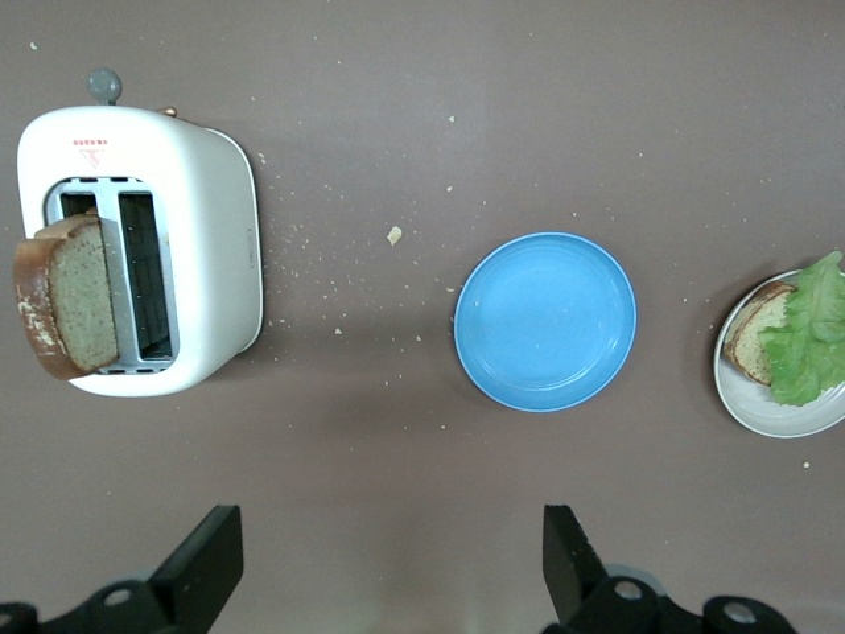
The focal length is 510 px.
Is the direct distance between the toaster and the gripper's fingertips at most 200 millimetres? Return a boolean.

false

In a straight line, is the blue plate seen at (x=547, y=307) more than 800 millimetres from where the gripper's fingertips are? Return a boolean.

false

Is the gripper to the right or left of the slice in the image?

right

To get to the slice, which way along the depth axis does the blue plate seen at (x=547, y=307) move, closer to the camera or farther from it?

closer

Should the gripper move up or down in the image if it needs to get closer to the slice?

up

